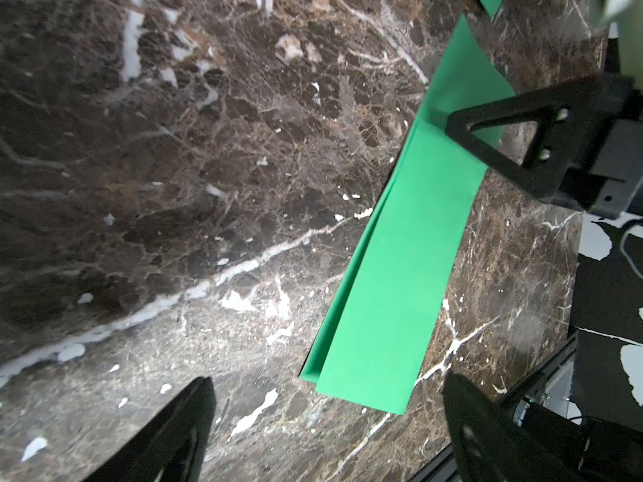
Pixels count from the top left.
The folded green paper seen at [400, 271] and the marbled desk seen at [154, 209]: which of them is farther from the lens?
the folded green paper
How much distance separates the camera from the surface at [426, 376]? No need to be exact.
0.26m
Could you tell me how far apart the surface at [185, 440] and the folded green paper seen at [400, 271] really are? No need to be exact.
0.18m
